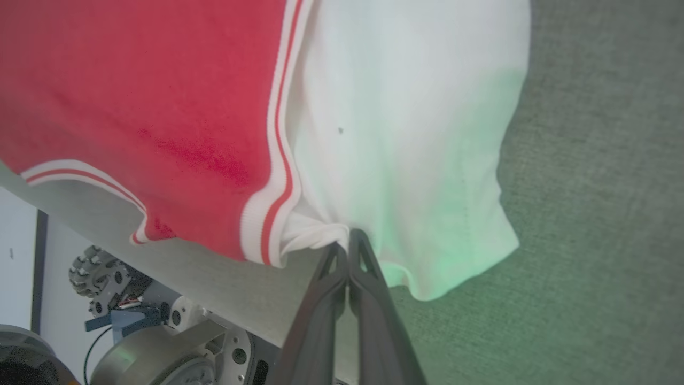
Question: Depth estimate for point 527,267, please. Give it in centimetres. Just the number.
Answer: 10.9

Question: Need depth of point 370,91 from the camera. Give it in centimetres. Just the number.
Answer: 10.6

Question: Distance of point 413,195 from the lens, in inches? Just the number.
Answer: 4.2

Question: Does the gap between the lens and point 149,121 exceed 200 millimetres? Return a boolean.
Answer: false

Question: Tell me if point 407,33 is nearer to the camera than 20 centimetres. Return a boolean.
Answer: true

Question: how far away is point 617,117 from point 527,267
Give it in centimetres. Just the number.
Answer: 6.7

